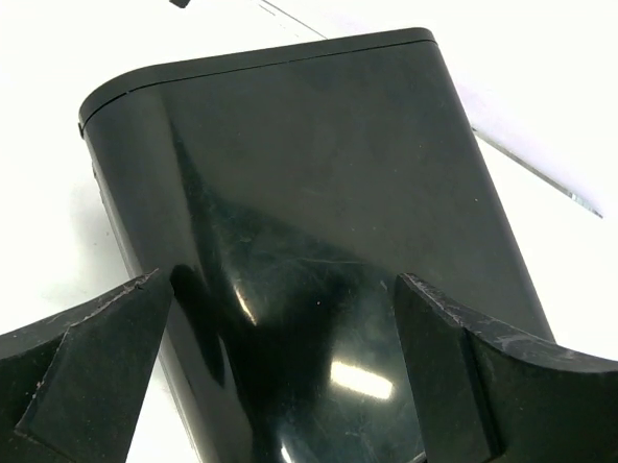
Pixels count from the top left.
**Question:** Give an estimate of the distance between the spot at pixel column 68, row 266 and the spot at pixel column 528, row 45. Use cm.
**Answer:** Roughly 43.0 centimetres in a straight line.

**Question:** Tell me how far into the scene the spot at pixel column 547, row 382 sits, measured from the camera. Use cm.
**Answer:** The camera is 5.9 centimetres from the spot at pixel column 547, row 382.

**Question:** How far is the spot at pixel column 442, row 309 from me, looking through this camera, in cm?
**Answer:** Its depth is about 10.5 centimetres.

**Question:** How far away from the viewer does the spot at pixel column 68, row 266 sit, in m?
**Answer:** Approximately 0.292 metres.

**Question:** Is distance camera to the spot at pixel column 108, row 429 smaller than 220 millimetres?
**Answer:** Yep.

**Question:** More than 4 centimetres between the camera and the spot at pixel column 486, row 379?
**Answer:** Yep.

